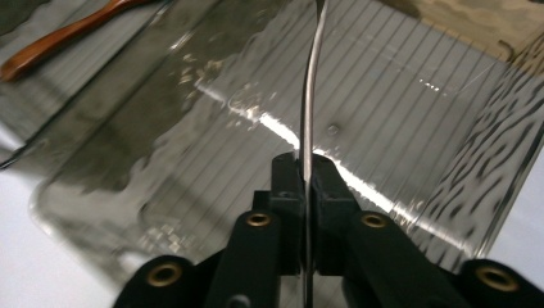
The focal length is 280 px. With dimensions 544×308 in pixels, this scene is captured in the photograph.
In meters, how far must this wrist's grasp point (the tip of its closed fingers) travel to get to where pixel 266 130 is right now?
0.09

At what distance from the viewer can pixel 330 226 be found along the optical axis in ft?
0.24

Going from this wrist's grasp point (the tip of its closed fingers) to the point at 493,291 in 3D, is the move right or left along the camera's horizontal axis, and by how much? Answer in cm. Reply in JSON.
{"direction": "right", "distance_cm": 3.2}

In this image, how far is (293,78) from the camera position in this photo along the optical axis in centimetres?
20.6

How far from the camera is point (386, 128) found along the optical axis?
0.18m

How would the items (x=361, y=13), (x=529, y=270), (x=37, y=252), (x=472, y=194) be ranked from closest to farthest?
(x=472, y=194) → (x=529, y=270) → (x=37, y=252) → (x=361, y=13)

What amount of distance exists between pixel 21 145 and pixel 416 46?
0.30 m

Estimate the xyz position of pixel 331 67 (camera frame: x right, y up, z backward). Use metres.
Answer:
(0.044, 0.064, -0.205)

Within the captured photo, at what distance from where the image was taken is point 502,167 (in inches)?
4.71

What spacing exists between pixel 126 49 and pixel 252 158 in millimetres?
143

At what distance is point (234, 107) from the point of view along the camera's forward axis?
0.668 feet

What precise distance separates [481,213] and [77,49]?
29.9 cm

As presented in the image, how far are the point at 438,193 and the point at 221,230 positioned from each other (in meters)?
0.14

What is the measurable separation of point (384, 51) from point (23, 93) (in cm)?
28.6

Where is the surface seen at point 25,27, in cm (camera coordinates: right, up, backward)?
(-20.5, 10.5, -23.1)

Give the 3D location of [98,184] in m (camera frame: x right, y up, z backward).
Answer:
(-0.122, -0.021, -0.195)

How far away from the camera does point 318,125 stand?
193 mm

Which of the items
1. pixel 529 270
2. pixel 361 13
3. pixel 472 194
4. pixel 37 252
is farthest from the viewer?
pixel 361 13

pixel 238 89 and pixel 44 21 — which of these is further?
pixel 44 21

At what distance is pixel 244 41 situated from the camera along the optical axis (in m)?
0.21

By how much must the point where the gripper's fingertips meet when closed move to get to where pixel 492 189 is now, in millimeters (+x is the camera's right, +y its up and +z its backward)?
(85, -9, -5)

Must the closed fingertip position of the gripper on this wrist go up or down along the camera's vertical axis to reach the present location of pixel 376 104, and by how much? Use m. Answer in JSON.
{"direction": "up", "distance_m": 0.040}

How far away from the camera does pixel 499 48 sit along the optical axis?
0.19m

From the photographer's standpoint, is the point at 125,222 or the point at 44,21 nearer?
the point at 125,222

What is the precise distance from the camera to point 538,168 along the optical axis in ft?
0.56

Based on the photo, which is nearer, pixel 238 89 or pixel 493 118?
pixel 493 118

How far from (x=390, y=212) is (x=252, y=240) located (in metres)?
0.13
